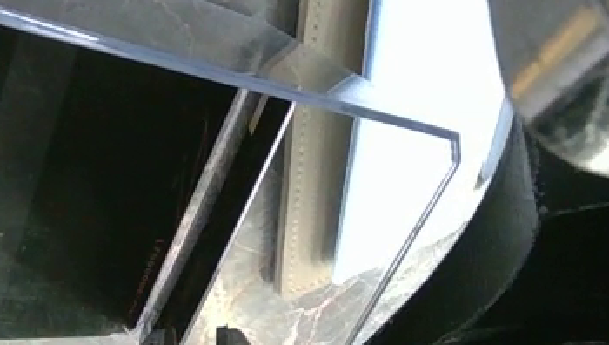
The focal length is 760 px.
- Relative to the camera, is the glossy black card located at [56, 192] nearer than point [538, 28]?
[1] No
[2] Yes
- 1
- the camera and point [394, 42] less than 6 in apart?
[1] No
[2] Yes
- 1
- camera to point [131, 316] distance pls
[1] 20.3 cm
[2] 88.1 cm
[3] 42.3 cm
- 1
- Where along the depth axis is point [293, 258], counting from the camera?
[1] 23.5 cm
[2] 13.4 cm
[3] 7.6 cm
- 1
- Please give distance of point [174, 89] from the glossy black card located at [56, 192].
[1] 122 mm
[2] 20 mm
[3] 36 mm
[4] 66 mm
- 3
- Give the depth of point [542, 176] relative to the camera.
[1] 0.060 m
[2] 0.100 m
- 2
